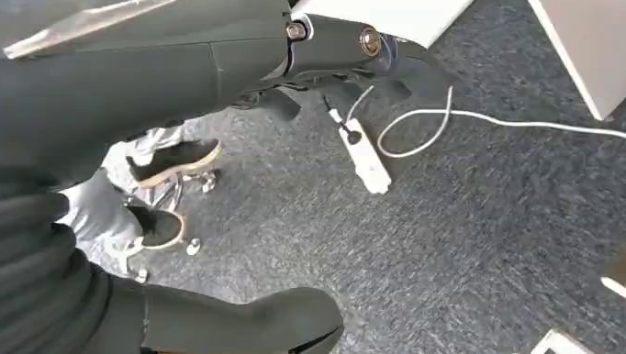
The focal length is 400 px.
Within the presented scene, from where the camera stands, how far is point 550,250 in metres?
0.562

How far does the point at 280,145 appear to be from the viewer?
99.9cm

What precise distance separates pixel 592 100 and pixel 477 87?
24.2 cm

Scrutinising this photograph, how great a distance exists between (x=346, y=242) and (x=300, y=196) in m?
0.173

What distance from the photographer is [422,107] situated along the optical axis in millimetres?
845

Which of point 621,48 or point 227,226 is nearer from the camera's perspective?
point 621,48

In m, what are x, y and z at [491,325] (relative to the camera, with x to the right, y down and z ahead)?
(0.252, 0.209, 0.544)

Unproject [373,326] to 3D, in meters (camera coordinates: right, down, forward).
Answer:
(0.096, 0.239, 0.626)

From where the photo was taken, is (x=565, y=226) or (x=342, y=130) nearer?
(x=565, y=226)

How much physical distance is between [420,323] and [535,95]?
0.472 m

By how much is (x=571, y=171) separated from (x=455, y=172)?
0.182 m

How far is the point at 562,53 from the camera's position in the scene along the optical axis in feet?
1.686

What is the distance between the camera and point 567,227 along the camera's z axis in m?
0.569

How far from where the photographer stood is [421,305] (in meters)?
0.607

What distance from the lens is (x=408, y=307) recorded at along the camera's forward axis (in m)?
0.616

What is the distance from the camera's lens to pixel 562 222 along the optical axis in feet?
1.890

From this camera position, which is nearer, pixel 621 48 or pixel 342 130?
pixel 621 48

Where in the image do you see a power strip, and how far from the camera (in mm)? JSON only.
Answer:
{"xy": [368, 157], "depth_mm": 803}
